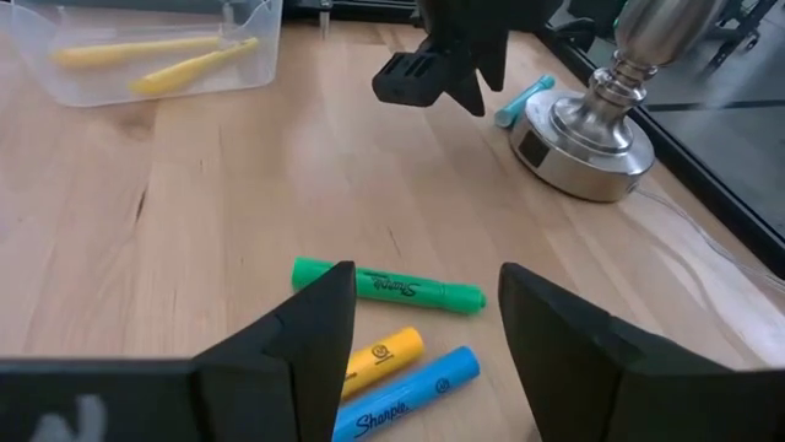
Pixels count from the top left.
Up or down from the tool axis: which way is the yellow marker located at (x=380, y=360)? down
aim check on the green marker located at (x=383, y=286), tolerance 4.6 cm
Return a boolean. False
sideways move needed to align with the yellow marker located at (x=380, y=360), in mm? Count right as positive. -16
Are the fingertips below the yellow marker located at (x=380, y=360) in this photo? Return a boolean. False
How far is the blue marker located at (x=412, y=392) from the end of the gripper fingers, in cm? 11.9
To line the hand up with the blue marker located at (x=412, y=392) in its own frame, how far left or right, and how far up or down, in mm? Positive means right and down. (1, 99)
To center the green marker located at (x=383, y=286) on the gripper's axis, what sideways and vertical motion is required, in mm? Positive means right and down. (-15, 67)
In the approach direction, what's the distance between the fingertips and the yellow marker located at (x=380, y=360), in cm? 7.8
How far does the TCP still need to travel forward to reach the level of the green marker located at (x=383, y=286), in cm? 11.8
